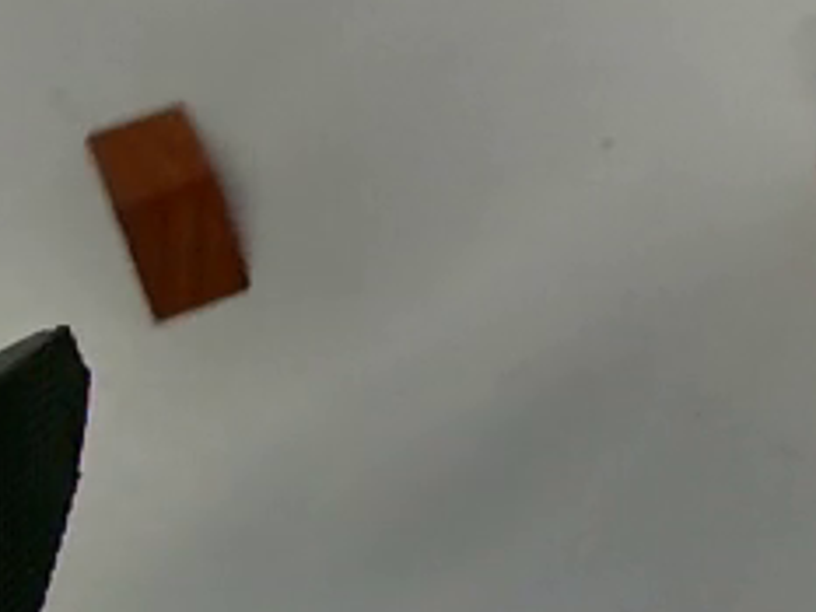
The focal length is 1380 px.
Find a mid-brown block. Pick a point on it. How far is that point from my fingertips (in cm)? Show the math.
Where the fingertips would meet: pixel (472, 357), depth: about 14.9 cm
Mid-brown block: pixel (155, 166), depth: about 37.9 cm
Forward = object depth - fingertip depth = 37.9 - 14.9 = 23.0 cm
Right of the fingertips: about -9.7 cm
Down from the fingertips: about -2.5 cm
Distance = sqrt(forward^2 + right^2 + down^2) = sqrt(23.0^2 + (-9.7)^2 + (-2.5)^2) = 25.1 cm
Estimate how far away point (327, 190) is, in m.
0.41
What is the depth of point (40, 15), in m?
0.40
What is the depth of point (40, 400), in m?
0.14
